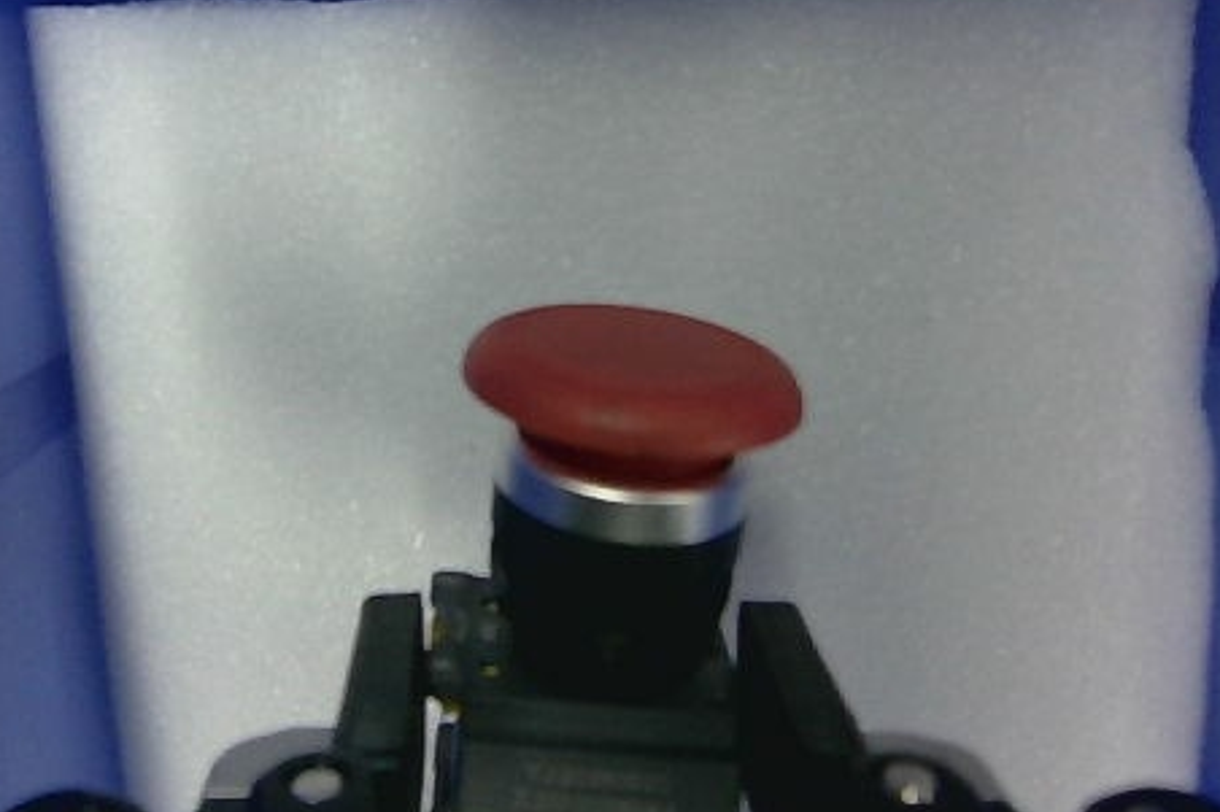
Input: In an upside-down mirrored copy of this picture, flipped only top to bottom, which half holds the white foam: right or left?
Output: right
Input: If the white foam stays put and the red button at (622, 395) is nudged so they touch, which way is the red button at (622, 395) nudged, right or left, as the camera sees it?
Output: right
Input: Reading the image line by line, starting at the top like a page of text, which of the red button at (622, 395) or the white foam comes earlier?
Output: the white foam
